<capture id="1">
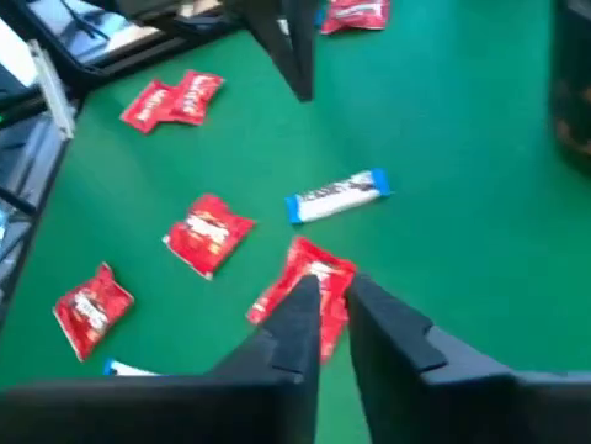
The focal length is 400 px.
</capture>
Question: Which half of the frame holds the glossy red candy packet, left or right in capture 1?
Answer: Left.

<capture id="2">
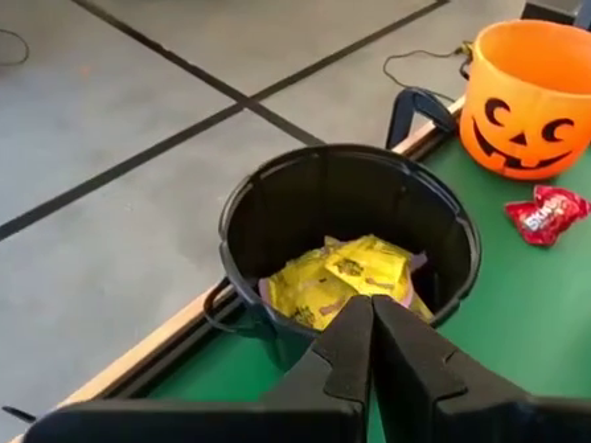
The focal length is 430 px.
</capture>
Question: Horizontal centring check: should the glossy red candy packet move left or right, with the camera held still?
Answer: Left.

